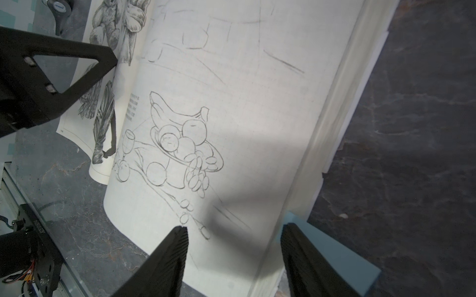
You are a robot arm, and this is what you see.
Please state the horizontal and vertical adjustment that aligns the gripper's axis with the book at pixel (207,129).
2.0 cm left, 4.5 cm up
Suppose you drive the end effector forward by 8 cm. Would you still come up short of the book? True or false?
False
